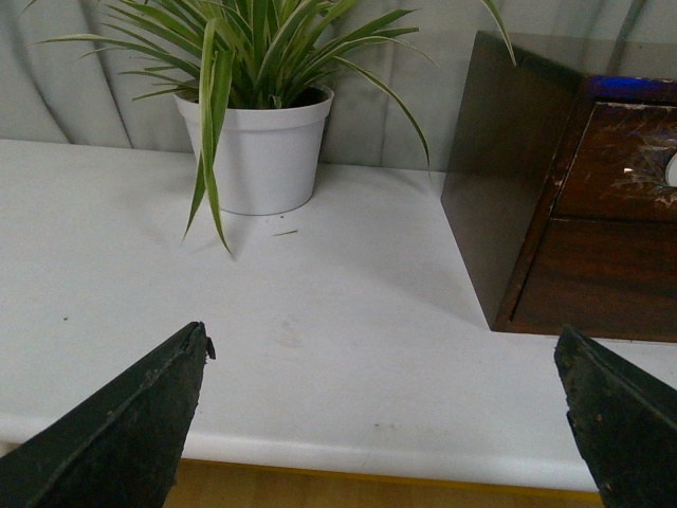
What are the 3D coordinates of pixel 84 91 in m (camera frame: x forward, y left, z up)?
(0.612, 0.372, 0.247)

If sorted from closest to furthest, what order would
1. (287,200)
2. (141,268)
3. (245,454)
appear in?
1. (245,454)
2. (141,268)
3. (287,200)

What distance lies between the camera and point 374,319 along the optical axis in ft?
1.205

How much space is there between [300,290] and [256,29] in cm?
26.3

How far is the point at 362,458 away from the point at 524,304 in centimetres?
18.0

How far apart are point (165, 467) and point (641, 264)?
352 mm

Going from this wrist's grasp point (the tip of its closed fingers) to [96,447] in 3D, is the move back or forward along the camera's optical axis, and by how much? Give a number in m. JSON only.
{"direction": "back", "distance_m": 0.040}

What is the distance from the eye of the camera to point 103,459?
6.3 cm

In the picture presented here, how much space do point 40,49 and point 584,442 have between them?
751 millimetres

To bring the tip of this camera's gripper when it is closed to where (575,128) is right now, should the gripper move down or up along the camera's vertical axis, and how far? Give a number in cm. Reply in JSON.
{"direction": "up", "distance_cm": 10.1}

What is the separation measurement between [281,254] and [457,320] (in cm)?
18.8

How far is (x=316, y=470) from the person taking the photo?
26.8cm

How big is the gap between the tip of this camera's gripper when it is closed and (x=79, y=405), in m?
0.063

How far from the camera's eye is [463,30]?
527mm

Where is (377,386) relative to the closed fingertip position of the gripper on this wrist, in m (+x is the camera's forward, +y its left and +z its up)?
(0.204, -0.018, -0.073)

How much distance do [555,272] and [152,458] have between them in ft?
1.043

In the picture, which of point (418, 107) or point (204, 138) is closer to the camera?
point (204, 138)

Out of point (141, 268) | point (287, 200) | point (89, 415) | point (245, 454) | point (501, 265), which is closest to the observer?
point (89, 415)

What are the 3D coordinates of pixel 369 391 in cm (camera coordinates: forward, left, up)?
(30.2, -2.3, -9.4)

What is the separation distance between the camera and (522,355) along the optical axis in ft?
1.112

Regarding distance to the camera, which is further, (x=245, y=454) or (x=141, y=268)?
(x=141, y=268)

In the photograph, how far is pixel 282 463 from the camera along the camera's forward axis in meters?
0.265

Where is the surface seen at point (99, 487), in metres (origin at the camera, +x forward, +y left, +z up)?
(0.063, 0.036, -0.034)

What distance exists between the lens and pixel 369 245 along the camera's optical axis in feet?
1.543

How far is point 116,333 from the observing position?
33.7cm

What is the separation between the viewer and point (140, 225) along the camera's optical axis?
0.477 m

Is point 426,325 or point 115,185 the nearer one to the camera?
point 426,325
